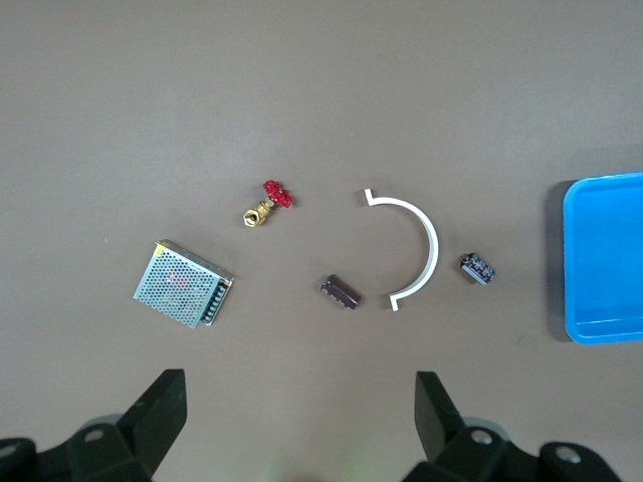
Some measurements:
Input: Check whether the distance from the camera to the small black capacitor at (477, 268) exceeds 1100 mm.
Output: no
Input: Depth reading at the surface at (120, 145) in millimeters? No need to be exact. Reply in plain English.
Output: The surface at (120, 145) appears at a camera distance of 614 mm.
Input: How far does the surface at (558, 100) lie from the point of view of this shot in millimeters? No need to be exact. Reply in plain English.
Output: The distance from the camera to the surface at (558, 100) is 590 mm.
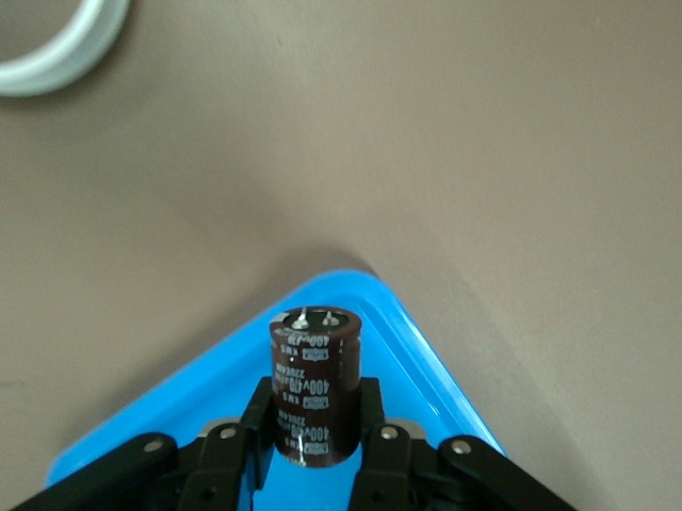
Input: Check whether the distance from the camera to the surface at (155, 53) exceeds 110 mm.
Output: yes
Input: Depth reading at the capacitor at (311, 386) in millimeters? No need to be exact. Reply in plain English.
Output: The capacitor at (311, 386) appears at a camera distance of 124 mm.
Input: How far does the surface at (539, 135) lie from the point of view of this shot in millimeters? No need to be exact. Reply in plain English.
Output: The distance from the camera to the surface at (539, 135) is 257 mm.
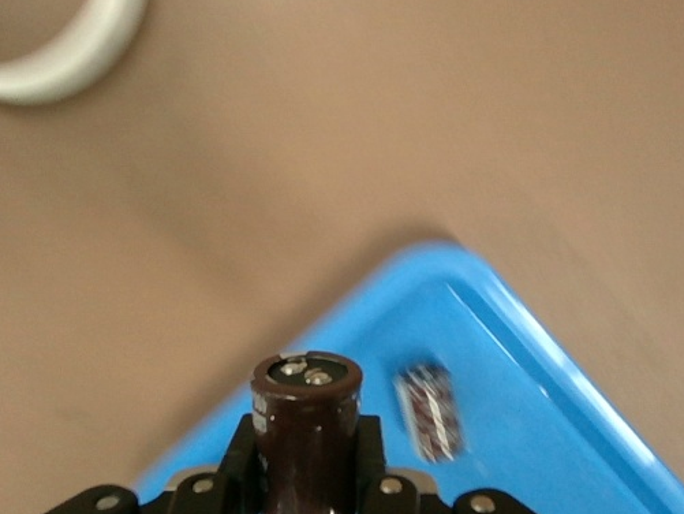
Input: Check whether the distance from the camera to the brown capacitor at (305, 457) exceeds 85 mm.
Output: yes
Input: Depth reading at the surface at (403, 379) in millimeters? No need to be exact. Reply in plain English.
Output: The surface at (403, 379) appears at a camera distance of 297 mm.
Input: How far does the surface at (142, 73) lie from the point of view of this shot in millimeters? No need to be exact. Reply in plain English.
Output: The distance from the camera to the surface at (142, 73) is 300 mm.
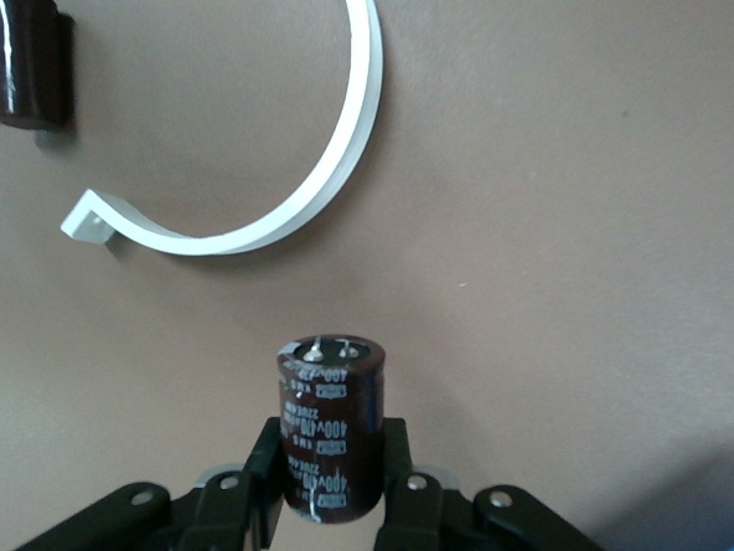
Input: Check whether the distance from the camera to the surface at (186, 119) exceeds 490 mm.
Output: no
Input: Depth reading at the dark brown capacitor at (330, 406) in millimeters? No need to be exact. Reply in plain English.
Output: The dark brown capacitor at (330, 406) appears at a camera distance of 120 mm.
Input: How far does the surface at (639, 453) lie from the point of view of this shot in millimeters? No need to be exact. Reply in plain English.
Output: The distance from the camera to the surface at (639, 453) is 192 mm.
